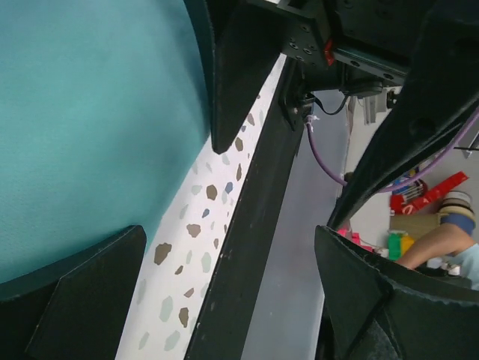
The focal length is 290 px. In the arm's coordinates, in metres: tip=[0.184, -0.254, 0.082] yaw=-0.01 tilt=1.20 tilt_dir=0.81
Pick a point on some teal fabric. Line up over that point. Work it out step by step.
Teal fabric: at (103, 119)
Going straight down, the gripper lands at: (120, 214)
Gap right in the image ≈ -0.038 m
Gap up in the image ≈ 0.054 m
Image right, in the arm's axes = (cos(yaw), sin(yaw)) = (cos(-0.01), sin(-0.01)) = (1.000, -0.010)
Image up, in the arm's axes = (-sin(yaw), cos(yaw)) = (0.010, 1.000)
Move = gap right × image right + gap up × image up = -0.038 × (1.000, -0.010) + 0.054 × (0.010, 1.000) = (-0.037, 0.054) m
Target = tip + move = (0.184, -0.254) + (-0.037, 0.054) = (0.147, -0.200) m
Distance to move = √((-0.037)² + 0.054²) = 0.065 m
Lined up already (within 0.02 m)? 0.065 ≥ 0.02, so no
